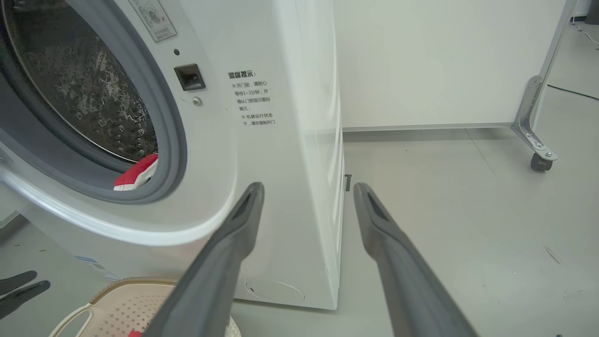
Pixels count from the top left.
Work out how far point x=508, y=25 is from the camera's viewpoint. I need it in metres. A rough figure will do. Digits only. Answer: 0.55
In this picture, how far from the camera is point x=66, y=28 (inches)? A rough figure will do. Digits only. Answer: 15
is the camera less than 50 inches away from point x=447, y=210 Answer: Yes.
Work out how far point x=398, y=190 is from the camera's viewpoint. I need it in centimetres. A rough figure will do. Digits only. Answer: 66
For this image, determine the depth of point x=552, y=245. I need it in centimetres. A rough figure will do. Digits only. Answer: 47
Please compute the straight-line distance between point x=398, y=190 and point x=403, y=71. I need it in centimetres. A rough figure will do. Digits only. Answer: 35
